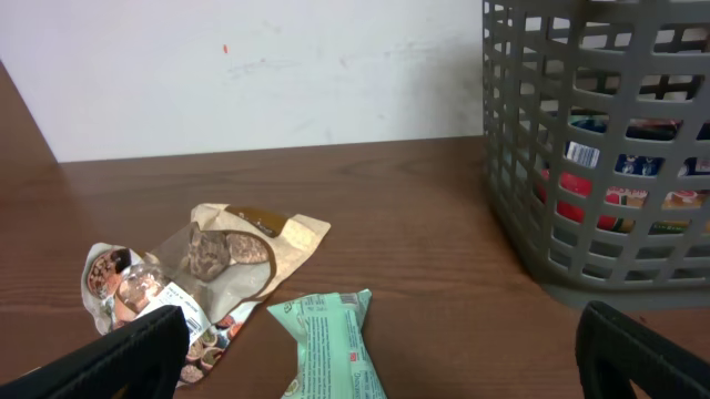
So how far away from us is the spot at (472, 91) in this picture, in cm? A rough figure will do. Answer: 58cm from the camera.
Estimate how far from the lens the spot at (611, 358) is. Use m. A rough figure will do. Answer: 0.06m from the camera.
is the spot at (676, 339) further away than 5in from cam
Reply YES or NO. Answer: YES
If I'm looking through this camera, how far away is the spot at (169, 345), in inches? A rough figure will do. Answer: It's roughly 3in from the lens.
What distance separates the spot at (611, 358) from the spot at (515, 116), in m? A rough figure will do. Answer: Roughly 0.27m.
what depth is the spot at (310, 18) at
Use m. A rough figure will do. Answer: The spot at (310, 18) sits about 0.52m away.
